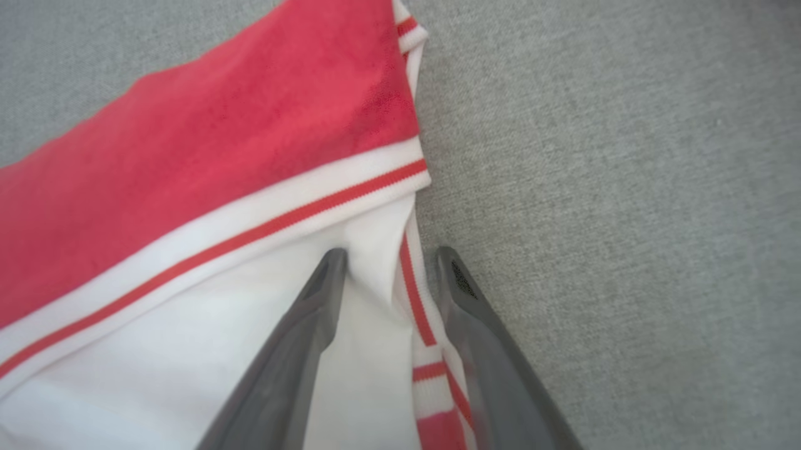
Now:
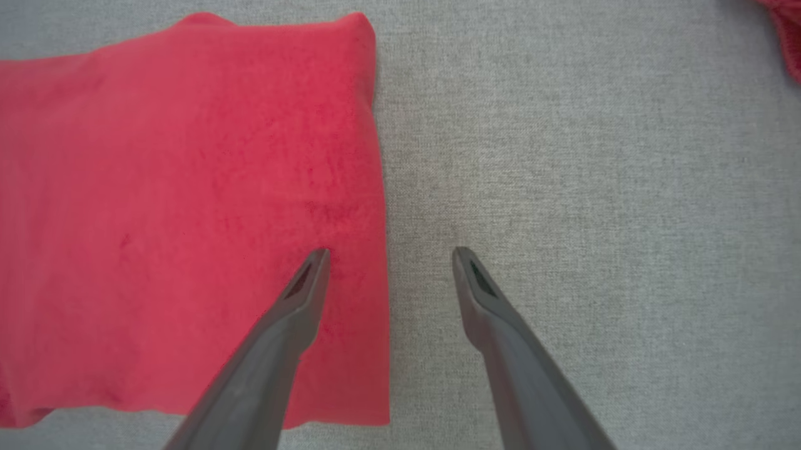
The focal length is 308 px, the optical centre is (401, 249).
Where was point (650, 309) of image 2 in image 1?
[624, 377]
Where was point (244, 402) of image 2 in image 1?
on the gripper
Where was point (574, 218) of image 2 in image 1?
[481, 276]
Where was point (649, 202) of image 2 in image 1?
[583, 226]
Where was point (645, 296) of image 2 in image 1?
[611, 360]
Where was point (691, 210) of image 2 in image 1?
[651, 221]
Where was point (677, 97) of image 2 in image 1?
[590, 62]
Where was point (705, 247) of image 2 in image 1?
[687, 268]
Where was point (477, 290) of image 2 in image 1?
on the gripper
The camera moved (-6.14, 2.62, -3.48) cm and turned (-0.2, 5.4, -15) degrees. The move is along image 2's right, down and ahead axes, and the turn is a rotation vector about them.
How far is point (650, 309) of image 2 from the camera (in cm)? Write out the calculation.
Match in image 1: (624, 377)
Lens distortion: small
Corrected for the turn = (624, 377) rotated by (0.2, -5.4, 15) degrees = (545, 415)
Parallax in y = 415 - 309 = 106 px
Pixels from centre = 415 - 249 = 166 px
Depth = (focal length * move down - pixels from centre * move ahead) / parallax = (308 * 2.62 - 166 * (-3.48)) / 106 = (806.96 - (-577.68)) / 106 = 1384.64 / 106 = 13.1 cm
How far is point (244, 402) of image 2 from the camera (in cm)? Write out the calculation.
Match in image 1: it moves with the camera, so can't triangulate
Depth: about 6.0 cm
